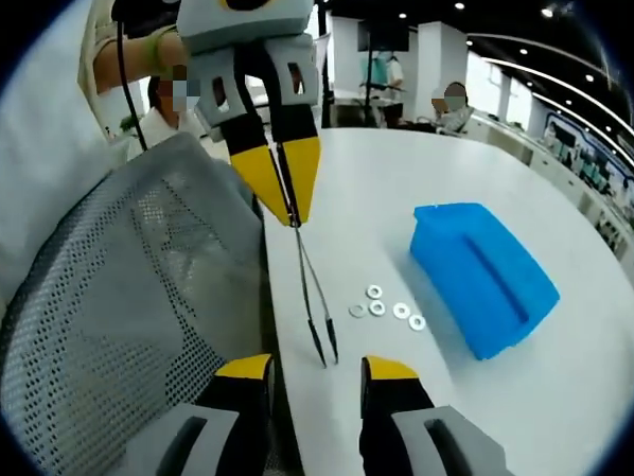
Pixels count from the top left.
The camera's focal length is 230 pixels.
Estimate depth: the surface at 162,253. [m]
The camera is 0.149 meters from the surface at 162,253.

What's the distance from my viewpoint to the white table at 397,179? [m]
The white table at 397,179 sits about 0.393 meters away.

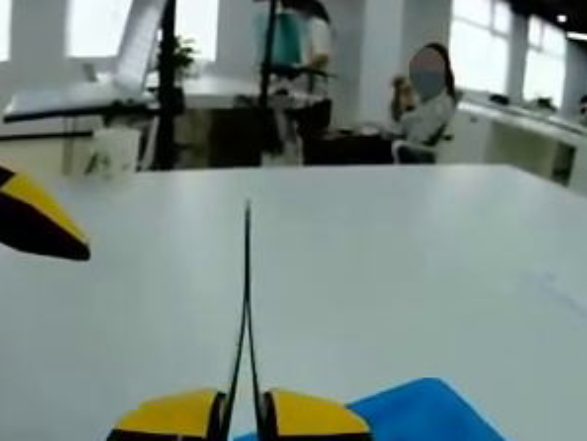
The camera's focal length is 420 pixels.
Estimate depth: the surface at 269,115. [m]
The camera is 2.307 meters from the surface at 269,115.

What's the distance from my viewpoint to the surface at 323,299? [m]
The surface at 323,299 sits about 0.374 meters away.

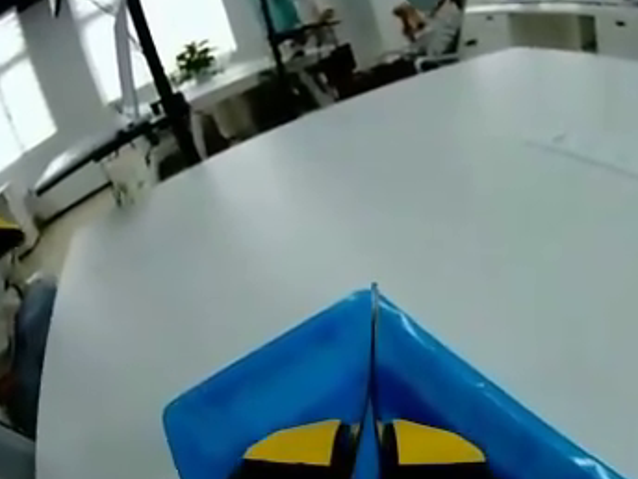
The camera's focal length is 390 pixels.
Estimate depth: the surface at 516,21. [m]
The camera is 2.379 meters from the surface at 516,21.

What's the distance from my viewpoint to the tweezers at 373,359? [m]
The tweezers at 373,359 sits about 0.197 meters away.

